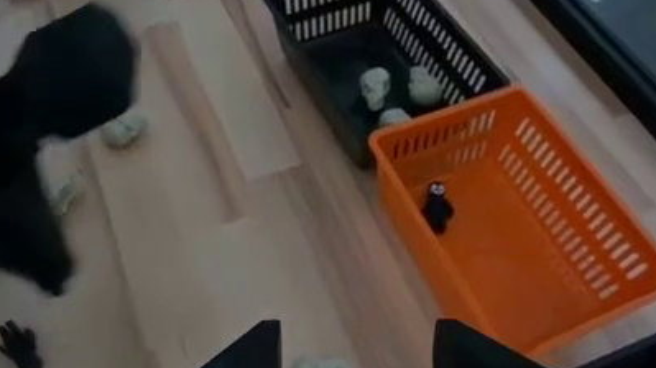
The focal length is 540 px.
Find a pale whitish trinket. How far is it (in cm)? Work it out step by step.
Location: (374, 81)
Edges: (375, 68), (375, 110)
Size in the image = 110 - 68 = 42 px
True size ≈ 3.2 cm
Depth = focal length * true size / size in the image = 540 * 3.2 / 42 = 41.1 cm
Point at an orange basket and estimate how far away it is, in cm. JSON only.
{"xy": [541, 265], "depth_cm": 34.0}
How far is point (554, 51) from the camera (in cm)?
43.7
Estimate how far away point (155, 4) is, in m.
0.449
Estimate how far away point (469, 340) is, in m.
0.094
